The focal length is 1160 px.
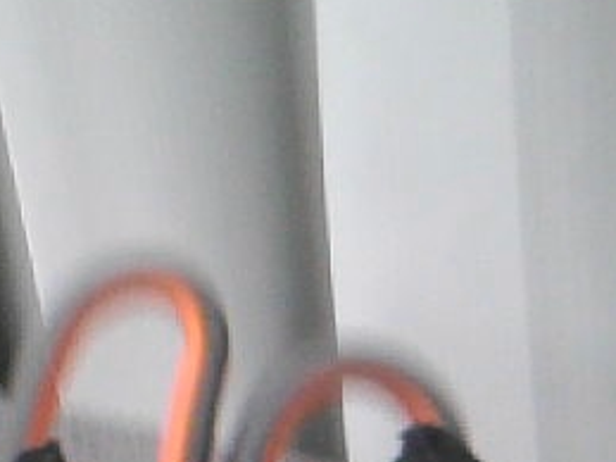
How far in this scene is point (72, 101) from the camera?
15.19 inches

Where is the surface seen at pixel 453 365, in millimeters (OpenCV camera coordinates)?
(46, 43, 376)

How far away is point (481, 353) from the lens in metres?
0.368

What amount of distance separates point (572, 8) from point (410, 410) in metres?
0.137

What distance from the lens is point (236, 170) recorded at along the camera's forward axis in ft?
1.292

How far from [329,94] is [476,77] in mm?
62

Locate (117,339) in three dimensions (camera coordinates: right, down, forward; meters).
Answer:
(-0.071, 0.040, 0.429)

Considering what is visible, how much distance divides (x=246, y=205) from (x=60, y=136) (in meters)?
0.068

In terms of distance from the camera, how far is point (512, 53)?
30.1 cm

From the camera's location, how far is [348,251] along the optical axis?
38.0cm

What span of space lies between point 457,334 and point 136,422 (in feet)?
0.455

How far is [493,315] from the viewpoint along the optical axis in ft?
1.176

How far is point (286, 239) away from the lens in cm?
41.1

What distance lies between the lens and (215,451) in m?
0.196

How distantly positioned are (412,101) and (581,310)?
79mm

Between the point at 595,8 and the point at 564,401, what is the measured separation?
4.96 inches

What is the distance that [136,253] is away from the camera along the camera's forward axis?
413 millimetres

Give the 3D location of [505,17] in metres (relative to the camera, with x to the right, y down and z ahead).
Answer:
(0.050, -0.054, 0.297)
